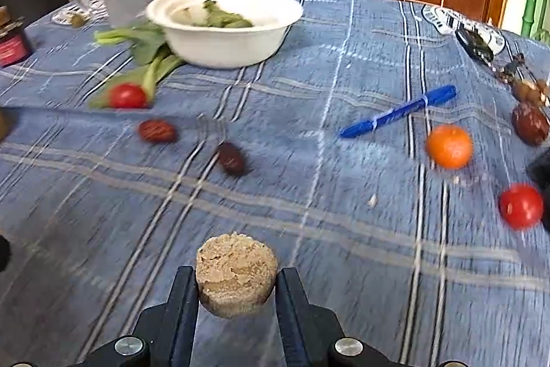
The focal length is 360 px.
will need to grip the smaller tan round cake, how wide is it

2.7 cm

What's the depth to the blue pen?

26.1 cm

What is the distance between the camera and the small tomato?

16.6 cm

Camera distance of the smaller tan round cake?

11.3 cm

